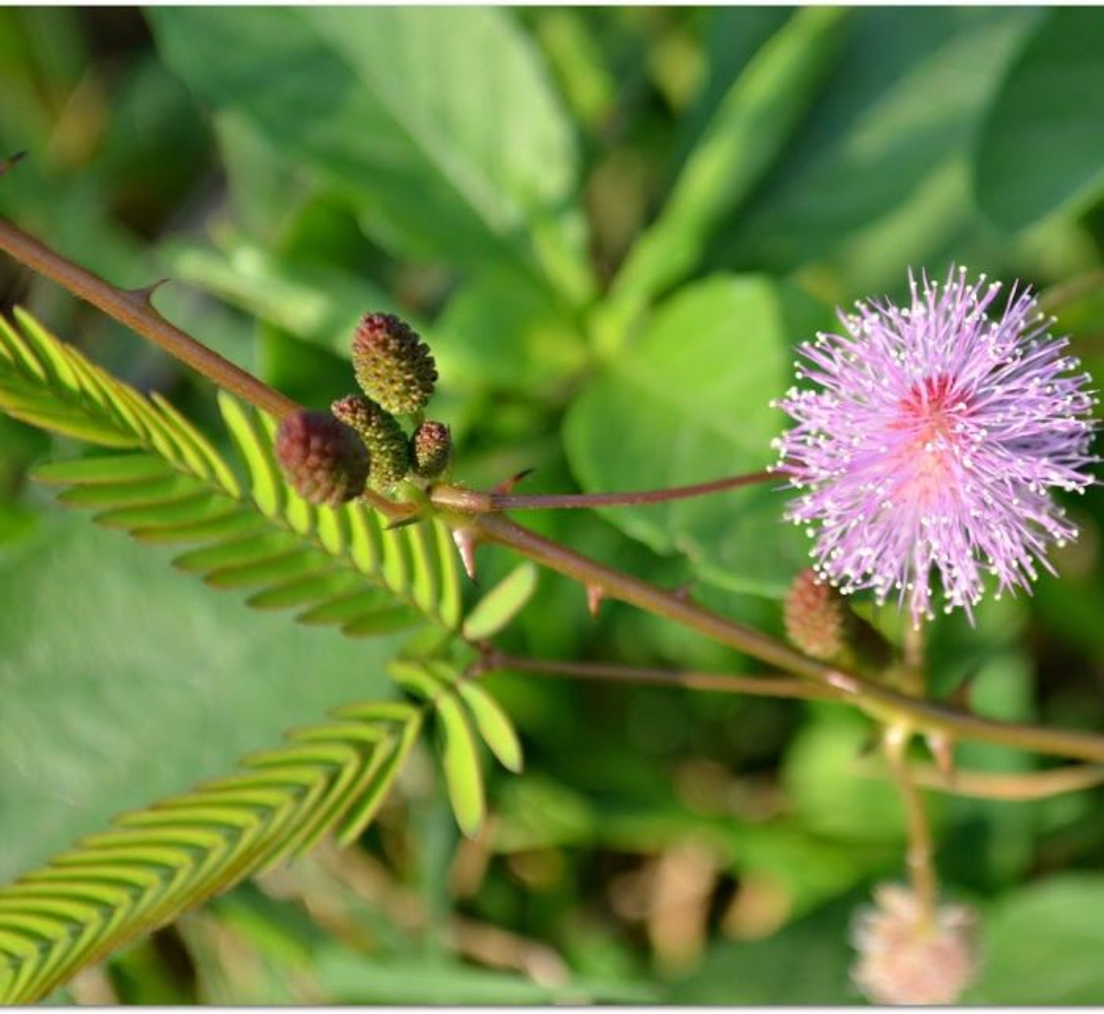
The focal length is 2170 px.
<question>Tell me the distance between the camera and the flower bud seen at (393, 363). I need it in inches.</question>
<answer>4.3 inches</answer>
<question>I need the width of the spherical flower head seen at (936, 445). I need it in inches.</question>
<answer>0.7 inches</answer>
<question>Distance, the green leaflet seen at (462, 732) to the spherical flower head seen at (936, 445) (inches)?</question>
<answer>1.2 inches</answer>
